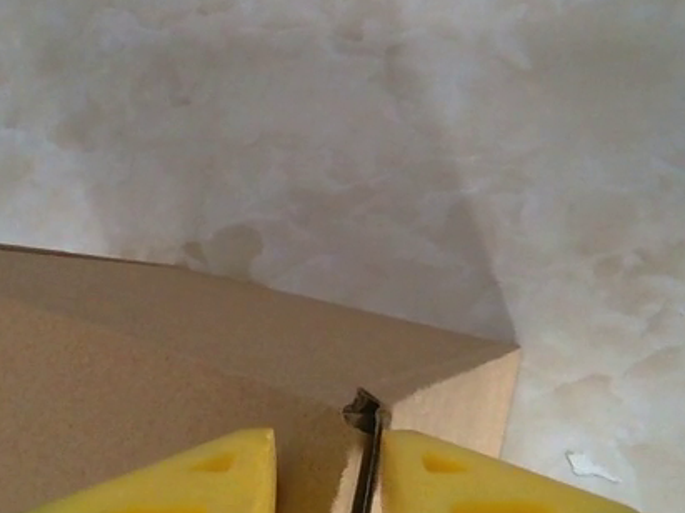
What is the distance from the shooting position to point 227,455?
83 millimetres

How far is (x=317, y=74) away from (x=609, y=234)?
0.13 metres

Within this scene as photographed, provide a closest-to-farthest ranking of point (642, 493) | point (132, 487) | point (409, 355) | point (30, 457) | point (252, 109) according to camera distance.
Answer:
1. point (132, 487)
2. point (30, 457)
3. point (409, 355)
4. point (642, 493)
5. point (252, 109)

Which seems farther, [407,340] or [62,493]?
[407,340]

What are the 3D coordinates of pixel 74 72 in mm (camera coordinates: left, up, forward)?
(138, 95, 327)

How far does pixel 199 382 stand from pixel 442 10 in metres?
0.20

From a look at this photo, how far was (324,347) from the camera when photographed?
0.15 meters

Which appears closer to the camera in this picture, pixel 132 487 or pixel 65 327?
pixel 132 487

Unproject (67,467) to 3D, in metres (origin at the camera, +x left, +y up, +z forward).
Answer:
(0.048, -0.037, 0.116)

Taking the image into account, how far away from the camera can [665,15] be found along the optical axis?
226mm

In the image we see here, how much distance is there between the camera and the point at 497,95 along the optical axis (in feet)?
0.81

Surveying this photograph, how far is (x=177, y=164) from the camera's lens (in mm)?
298

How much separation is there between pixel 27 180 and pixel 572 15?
27.0cm

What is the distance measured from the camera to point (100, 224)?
312mm

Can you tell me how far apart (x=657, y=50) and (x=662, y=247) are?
2.71 inches

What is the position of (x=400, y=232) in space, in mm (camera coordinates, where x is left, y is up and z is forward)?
(-22, 10, 255)

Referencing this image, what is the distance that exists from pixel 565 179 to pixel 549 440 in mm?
91

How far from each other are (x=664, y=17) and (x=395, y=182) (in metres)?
0.11

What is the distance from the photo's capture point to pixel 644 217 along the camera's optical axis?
0.734 ft

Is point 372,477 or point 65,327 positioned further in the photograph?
point 65,327

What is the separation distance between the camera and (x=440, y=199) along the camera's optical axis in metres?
0.25

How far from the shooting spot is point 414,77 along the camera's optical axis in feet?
0.85

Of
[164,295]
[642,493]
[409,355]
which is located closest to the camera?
[409,355]
